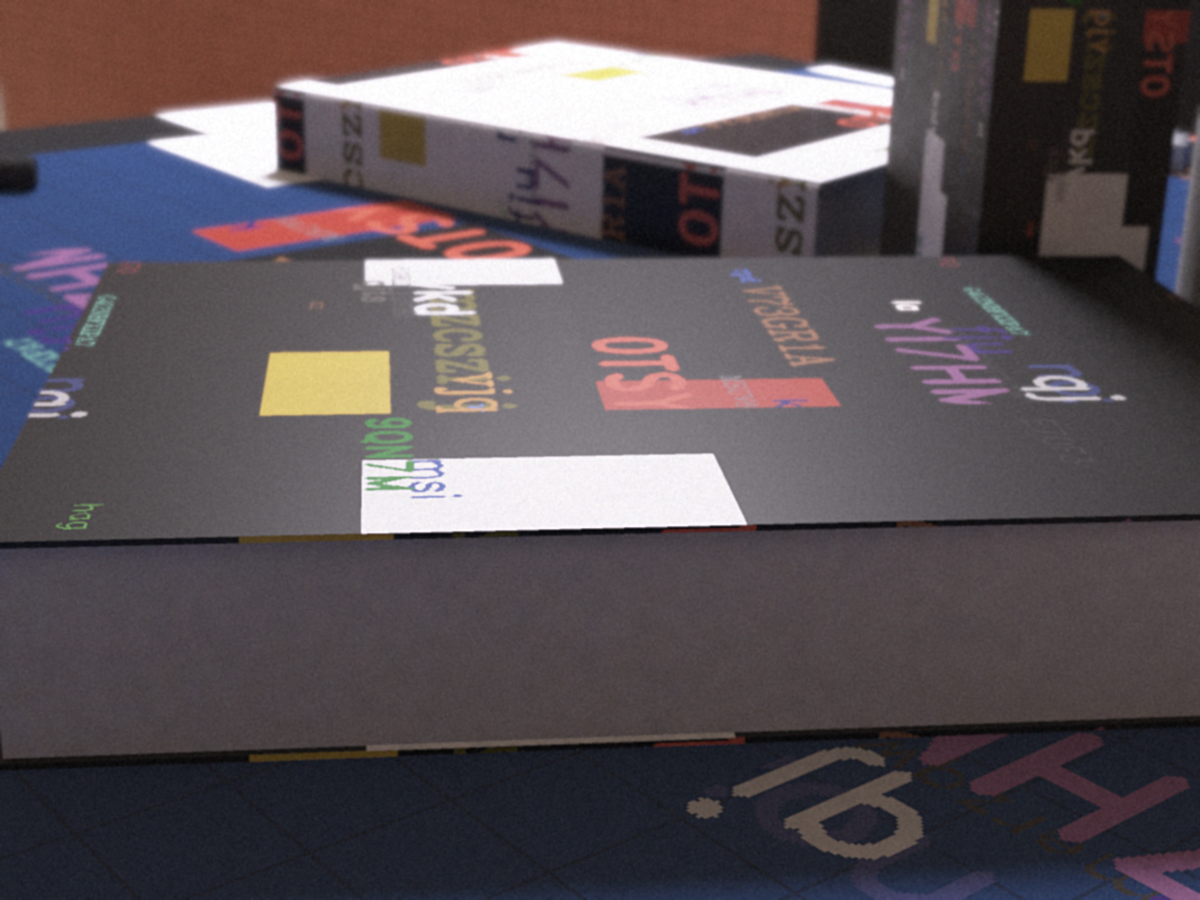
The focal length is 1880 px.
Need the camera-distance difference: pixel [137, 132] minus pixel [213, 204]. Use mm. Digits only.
102
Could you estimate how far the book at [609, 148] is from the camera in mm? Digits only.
520
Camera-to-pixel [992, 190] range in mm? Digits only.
402
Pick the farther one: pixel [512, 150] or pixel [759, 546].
pixel [512, 150]
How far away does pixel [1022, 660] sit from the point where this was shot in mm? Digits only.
261
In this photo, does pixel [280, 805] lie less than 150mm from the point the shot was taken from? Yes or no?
No
